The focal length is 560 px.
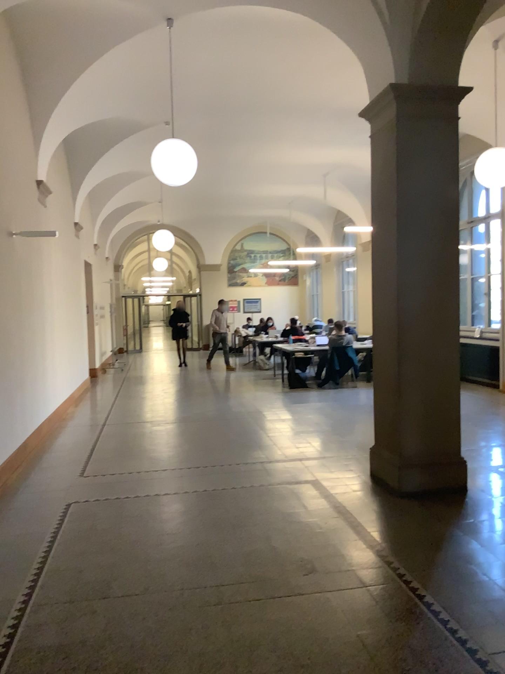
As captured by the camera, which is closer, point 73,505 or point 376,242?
point 73,505

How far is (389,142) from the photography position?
15.2 ft

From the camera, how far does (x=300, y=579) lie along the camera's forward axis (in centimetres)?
315

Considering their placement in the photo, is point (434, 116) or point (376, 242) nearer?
point (434, 116)

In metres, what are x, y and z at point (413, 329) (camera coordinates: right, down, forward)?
(1.32, 0.00, 4.56)

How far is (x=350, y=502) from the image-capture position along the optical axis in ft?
14.3

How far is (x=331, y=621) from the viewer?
2730 millimetres

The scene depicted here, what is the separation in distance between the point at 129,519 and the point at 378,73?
4.15 metres

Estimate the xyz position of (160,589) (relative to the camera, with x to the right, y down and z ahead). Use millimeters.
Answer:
(-502, 1434, 3078)

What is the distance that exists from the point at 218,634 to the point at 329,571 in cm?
85

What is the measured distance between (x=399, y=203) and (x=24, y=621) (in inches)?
152

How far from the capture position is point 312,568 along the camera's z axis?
327 cm

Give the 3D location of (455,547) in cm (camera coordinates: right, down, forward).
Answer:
(128, 137, 351)

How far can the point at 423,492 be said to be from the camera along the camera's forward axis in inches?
177

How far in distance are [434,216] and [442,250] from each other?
11.1 inches

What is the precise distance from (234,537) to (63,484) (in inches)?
76.5

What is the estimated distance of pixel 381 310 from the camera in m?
4.84

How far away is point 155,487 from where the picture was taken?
4809 millimetres

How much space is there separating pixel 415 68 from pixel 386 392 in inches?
105

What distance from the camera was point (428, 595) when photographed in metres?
2.96
